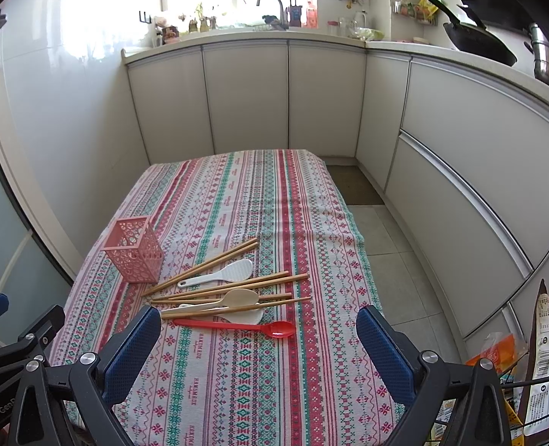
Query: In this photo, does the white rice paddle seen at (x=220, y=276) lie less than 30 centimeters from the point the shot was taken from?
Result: No
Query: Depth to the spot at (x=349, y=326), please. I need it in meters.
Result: 0.322 meters
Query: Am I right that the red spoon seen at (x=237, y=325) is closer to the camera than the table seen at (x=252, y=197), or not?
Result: Yes
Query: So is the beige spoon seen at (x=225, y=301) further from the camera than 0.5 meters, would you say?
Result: No
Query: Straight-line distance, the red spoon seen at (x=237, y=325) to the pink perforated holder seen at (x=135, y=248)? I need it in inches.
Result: 7.7 inches
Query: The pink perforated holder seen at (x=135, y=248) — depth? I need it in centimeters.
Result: 30.8 centimeters
